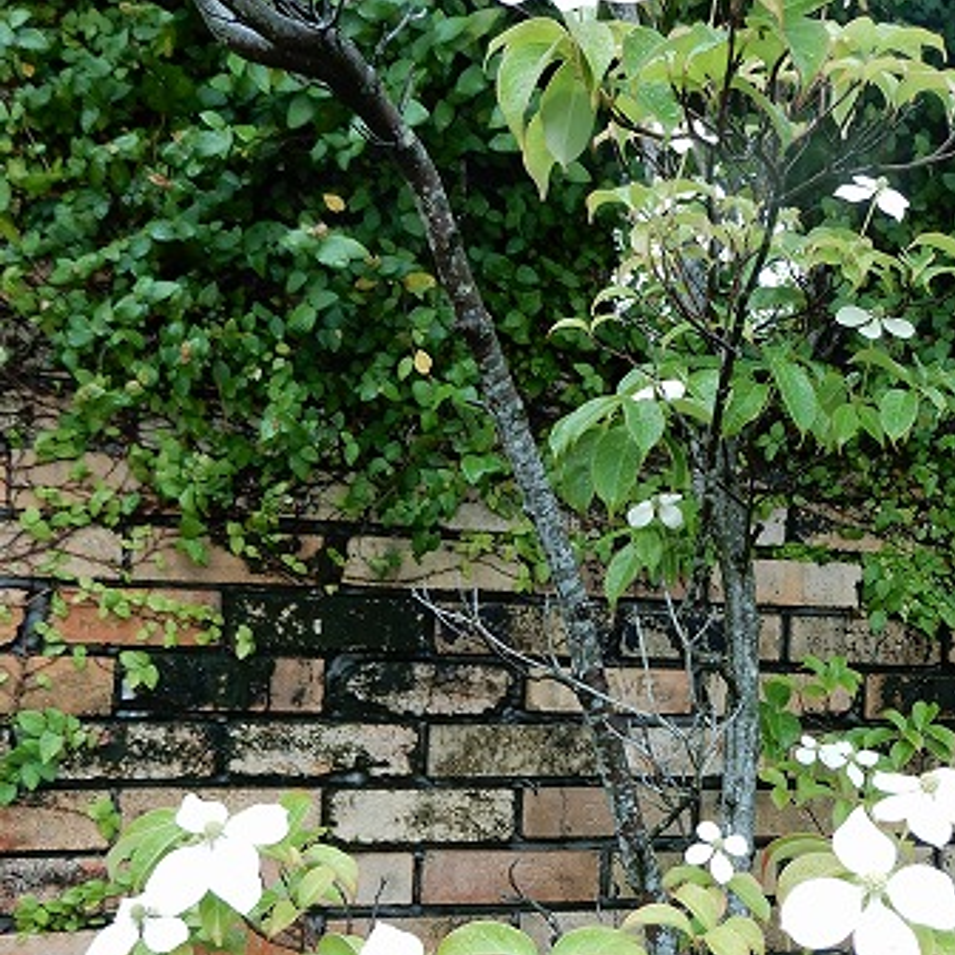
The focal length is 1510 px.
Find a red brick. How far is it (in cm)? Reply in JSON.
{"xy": [510, 876], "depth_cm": 164.6}
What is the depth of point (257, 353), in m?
1.508
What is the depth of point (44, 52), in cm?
145.2
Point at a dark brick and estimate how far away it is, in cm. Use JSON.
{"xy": [328, 621], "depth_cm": 158.2}
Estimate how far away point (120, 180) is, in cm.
148.3
